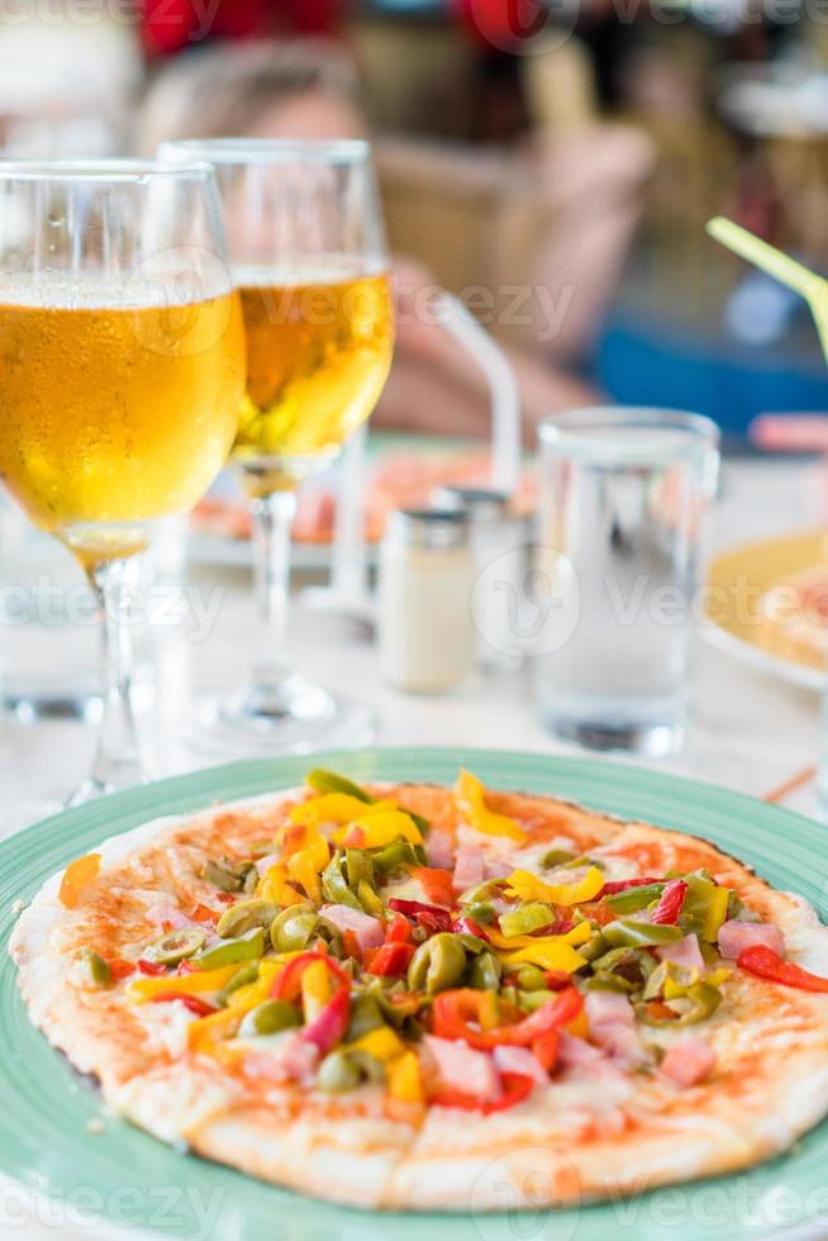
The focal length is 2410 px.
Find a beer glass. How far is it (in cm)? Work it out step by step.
Pixel: (296, 386)
Edges: (281, 746), (307, 143)
Size in pixels = sqrt((307 - 281)^2 + (746 - 143)^2) = 604 px
Real size: about 19.3 cm
Depth = focal length * real size / size in pixels = 2410 * 19.3 / 604 = 77.0 cm
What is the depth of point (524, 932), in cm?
59.3
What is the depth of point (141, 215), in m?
0.662
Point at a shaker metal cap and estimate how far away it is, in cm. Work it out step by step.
Pixel: (429, 527)
Edges: (389, 526), (467, 529)
Size in pixels = sqrt((467 - 389)^2 + (529 - 526)^2) = 78 px
Real size: about 2.6 cm
Depth = focal length * real size / size in pixels = 2410 * 2.6 / 78 = 80.3 cm
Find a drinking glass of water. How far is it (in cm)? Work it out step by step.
Pixel: (622, 571)
Edges: (612, 749), (632, 409)
Size in pixels = sqrt((632 - 612)^2 + (749 - 409)^2) = 341 px
Real size: about 11.0 cm
Depth = focal length * real size / size in pixels = 2410 * 11.0 / 341 = 77.7 cm
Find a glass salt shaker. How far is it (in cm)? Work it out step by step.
Pixel: (493, 570)
Edges: (481, 486), (505, 667)
Size in pixels = sqrt((505 - 481)^2 + (667 - 486)^2) = 183 px
Real size: about 6.3 cm
Depth = focal length * real size / size in pixels = 2410 * 6.3 / 183 = 83.0 cm
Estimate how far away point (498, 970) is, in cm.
57.7
